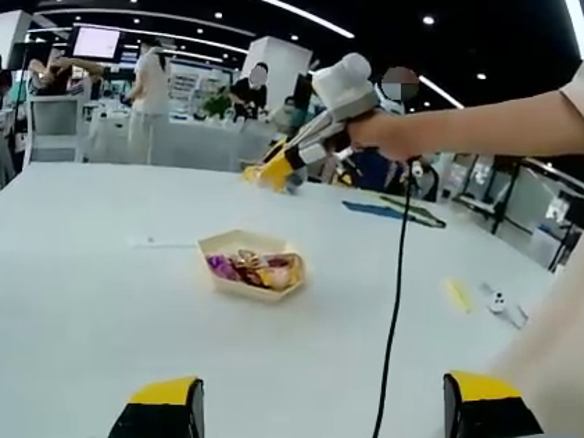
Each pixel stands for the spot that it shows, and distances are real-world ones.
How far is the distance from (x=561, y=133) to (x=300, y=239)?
0.612m

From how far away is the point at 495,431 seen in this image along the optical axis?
0.051m

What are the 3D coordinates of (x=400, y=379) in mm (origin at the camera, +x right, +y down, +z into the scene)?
(152, 228, 353)

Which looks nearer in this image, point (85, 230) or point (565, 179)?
point (85, 230)

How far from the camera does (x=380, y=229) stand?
998 millimetres

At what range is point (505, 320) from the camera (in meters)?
0.572

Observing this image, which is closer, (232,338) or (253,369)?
(253,369)

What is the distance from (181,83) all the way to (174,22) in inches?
57.34

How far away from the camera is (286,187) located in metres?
1.078

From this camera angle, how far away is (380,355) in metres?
0.397

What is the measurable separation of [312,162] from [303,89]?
3972mm

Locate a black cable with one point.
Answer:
[387,356]

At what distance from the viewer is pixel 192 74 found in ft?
18.334

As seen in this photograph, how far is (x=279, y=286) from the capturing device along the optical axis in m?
0.475

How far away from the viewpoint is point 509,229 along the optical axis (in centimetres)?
463.9

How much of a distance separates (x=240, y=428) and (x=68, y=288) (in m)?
0.325

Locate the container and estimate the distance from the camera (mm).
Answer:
[250, 266], 506 mm

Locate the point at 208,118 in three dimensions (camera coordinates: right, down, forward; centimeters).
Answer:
(-96.3, -115.5, 314.2)

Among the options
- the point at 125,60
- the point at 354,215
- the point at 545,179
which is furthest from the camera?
the point at 125,60
